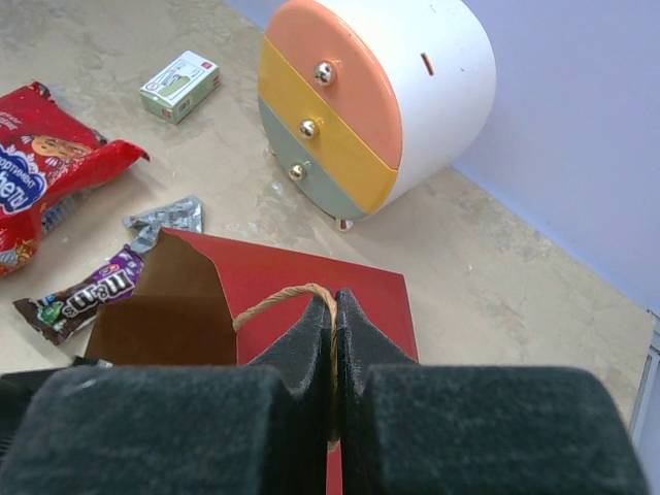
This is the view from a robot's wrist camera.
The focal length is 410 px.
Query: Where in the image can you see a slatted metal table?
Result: Not visible.
